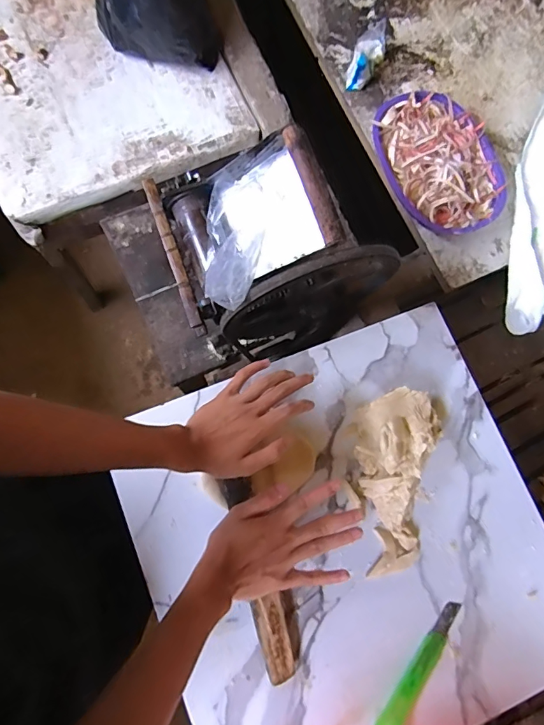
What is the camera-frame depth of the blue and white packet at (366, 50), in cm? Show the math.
Opposite edges: (380, 19), (356, 91)
True span across the view ~ 15.8 cm
Span in the image = sqrt((380 - 356)**2 + (91 - 19)**2) = 76 px
Focal length ~ 450 px
Distance from the camera = focal length * true span / span in the image = 450 * 15.8 / 76 = 93.6 cm
